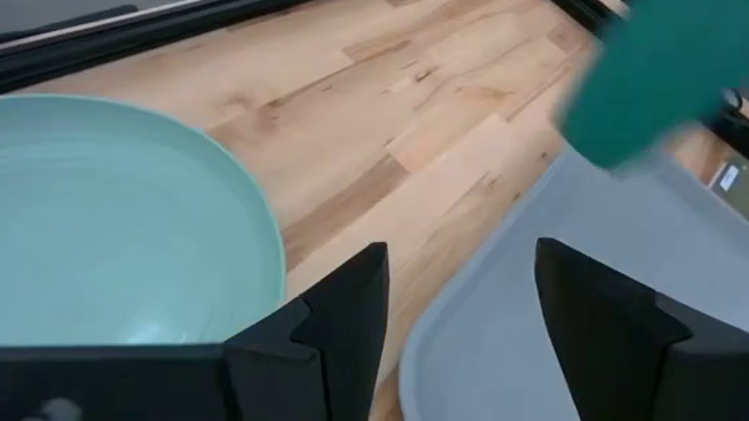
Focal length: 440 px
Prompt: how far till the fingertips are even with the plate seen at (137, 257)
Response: ~14.7 cm

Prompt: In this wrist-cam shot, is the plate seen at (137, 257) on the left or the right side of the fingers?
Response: left

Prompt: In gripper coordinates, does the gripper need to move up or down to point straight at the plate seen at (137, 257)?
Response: down

